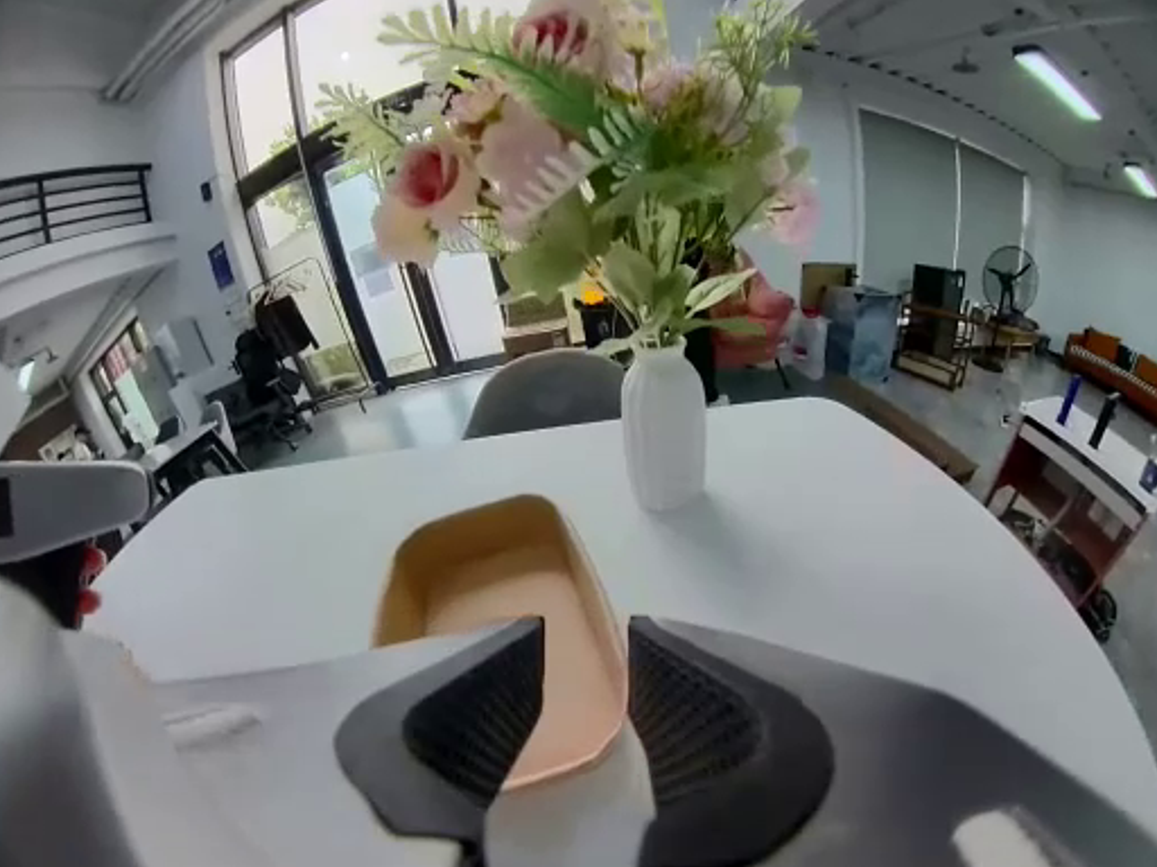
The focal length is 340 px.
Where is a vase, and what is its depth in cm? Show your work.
Location: (665, 425)
Endpoints: (622, 425), (706, 425)
Apparent size = 706 − 622 = 84 px
Physical size ≈ 5.7 cm
Distance = focal length × physical size ÷ apparent size = 340 × 5.7 ÷ 84 = 23.1 cm
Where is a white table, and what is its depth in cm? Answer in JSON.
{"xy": [877, 547], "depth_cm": 19.1}
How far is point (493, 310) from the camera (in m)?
3.106
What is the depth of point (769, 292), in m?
1.932
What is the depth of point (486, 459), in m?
0.379
